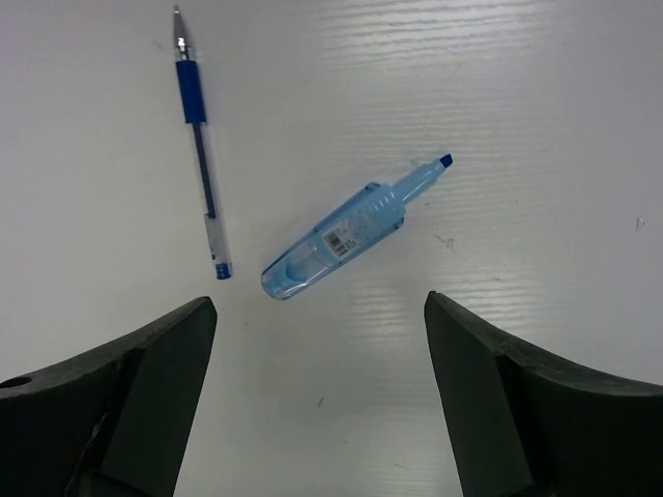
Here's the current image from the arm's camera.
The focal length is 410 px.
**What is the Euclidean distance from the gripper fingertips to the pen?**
13.7 cm

